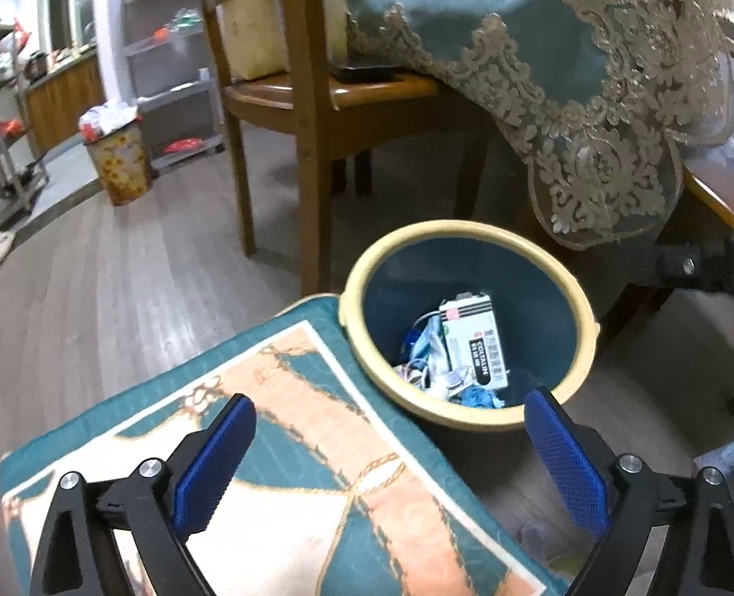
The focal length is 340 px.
the surface at (123, 210) compared to the surface at (497, 494), nearer	the surface at (497, 494)
excess range of the surface at (318, 82) relative to the surface at (170, 433)	4.5 cm
lens-to-surface at (213, 310) distance	66.8 cm
